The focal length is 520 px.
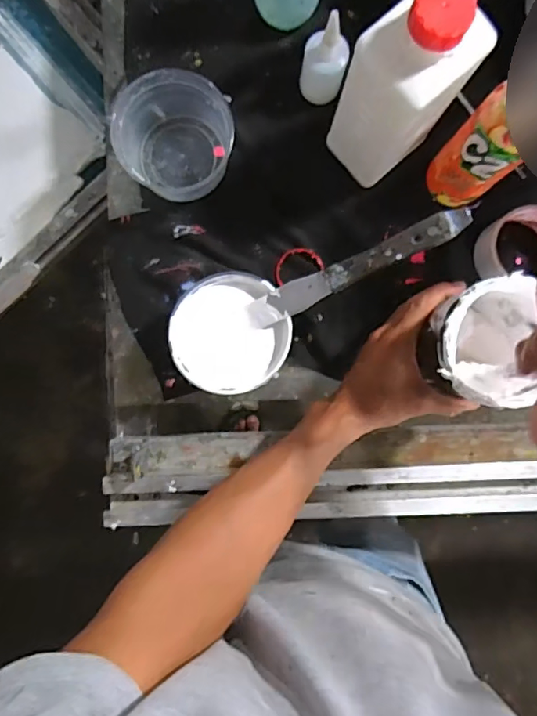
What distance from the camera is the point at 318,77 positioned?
0.501 meters

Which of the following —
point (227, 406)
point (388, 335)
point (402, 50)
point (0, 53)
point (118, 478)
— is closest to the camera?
point (402, 50)

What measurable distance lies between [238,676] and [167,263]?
38.6 centimetres

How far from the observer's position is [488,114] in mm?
414

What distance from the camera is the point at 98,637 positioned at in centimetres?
31.8

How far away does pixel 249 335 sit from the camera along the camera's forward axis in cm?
51.1

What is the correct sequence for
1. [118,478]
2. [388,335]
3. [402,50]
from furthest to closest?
[118,478] → [388,335] → [402,50]

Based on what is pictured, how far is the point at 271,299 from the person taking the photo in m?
0.496

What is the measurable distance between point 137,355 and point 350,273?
0.246 metres

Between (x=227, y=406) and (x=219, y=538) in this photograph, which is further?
(x=227, y=406)

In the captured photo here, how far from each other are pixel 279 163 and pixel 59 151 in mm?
301

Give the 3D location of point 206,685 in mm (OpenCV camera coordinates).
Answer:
(-34, 180, 286)

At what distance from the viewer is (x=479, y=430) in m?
0.561

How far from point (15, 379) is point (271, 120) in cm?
105.4

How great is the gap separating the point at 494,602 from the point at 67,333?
4.277ft

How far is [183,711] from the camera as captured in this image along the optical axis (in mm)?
259

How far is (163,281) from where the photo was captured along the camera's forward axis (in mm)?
554

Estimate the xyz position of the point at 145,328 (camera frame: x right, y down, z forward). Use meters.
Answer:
(-0.131, -0.031, 0.557)

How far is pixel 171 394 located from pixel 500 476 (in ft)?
1.153

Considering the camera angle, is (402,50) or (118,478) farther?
(118,478)

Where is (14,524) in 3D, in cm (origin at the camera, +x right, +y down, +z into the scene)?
(-66.6, 43.6, 136.6)

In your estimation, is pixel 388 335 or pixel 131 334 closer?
pixel 388 335

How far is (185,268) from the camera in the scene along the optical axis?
1.781 ft
